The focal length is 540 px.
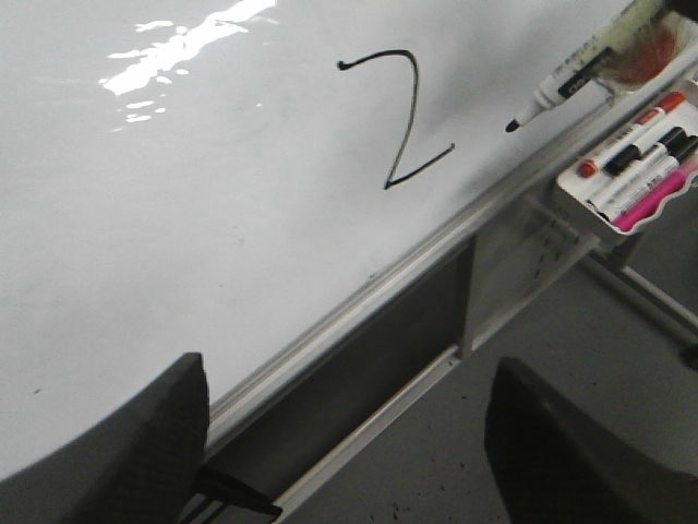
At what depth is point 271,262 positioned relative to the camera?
298 millimetres

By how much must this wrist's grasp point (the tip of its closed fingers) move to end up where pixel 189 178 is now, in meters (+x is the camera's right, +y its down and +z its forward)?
(-0.079, -0.063, 0.149)

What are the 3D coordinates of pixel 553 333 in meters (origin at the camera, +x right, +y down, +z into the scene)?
(0.440, 0.202, 1.171)

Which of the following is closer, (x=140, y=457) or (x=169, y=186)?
(x=140, y=457)

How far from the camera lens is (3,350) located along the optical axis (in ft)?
0.805

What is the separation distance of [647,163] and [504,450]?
0.508 metres

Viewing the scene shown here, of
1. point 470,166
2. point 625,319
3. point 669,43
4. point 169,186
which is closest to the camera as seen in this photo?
point 669,43

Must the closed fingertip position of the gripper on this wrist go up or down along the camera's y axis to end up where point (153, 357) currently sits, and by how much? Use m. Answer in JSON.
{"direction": "down", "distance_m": 0.028}

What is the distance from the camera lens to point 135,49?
240 mm

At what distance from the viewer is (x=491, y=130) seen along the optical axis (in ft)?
1.125

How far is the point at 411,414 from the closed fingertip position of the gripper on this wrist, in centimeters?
106.5

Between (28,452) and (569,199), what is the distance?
1.510 feet

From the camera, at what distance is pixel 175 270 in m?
0.274

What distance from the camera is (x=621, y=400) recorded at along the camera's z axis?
42.43 inches

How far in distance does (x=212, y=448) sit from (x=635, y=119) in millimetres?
501

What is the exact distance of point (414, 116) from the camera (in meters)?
0.315

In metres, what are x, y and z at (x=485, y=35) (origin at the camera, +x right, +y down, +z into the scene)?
(0.081, -0.121, 0.321)

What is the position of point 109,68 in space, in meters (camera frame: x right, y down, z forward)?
(-0.105, -0.075, 0.237)

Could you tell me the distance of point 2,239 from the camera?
0.769 ft

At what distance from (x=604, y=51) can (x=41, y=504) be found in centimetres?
24.9

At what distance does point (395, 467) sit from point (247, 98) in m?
0.966

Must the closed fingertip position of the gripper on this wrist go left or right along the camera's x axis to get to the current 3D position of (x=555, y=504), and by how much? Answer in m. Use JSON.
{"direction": "right", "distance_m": 0.032}

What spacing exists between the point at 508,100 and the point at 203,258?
21.1cm

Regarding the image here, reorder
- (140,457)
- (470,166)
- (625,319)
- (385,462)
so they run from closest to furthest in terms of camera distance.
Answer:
(140,457), (470,166), (385,462), (625,319)

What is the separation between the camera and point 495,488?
1.023m

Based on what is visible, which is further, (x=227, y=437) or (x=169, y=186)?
(x=227, y=437)
